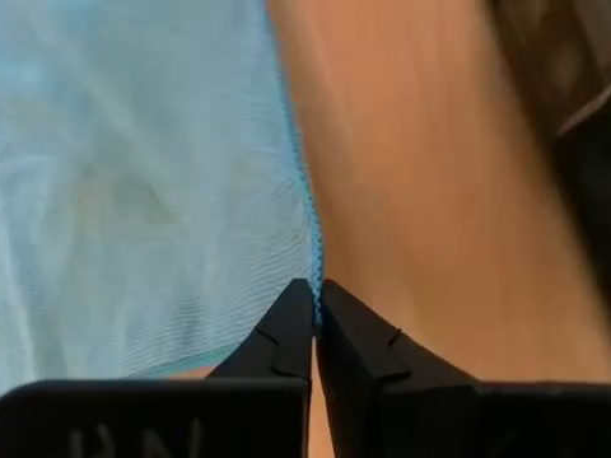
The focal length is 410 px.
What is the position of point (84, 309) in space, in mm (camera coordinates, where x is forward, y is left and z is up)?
(189, 106, -39)

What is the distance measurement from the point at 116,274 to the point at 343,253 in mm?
106

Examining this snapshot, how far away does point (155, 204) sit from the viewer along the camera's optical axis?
177 mm

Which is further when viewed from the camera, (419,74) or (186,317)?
(186,317)

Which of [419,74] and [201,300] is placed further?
[201,300]

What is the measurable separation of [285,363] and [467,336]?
0.310ft

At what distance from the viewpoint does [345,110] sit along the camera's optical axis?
0.152m

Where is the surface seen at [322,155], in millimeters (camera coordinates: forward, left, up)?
(156, -6, 27)

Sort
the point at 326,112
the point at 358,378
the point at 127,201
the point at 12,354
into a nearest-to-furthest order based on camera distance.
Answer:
1. the point at 358,378
2. the point at 326,112
3. the point at 127,201
4. the point at 12,354

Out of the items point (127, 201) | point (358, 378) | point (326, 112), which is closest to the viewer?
point (358, 378)

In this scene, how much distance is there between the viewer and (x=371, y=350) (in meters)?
0.069

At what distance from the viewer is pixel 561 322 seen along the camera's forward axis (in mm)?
129

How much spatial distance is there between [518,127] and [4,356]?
259 millimetres

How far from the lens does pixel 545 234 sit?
0.131 m

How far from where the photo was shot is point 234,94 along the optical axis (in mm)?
167

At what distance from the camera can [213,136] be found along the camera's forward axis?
169mm

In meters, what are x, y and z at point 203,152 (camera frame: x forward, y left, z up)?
(0.170, 0.043, 0.032)

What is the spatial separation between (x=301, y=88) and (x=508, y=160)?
0.077 m

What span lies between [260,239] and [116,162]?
82 millimetres

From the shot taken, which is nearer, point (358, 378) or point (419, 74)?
point (358, 378)

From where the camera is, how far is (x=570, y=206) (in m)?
0.128

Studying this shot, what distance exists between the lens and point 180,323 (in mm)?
171
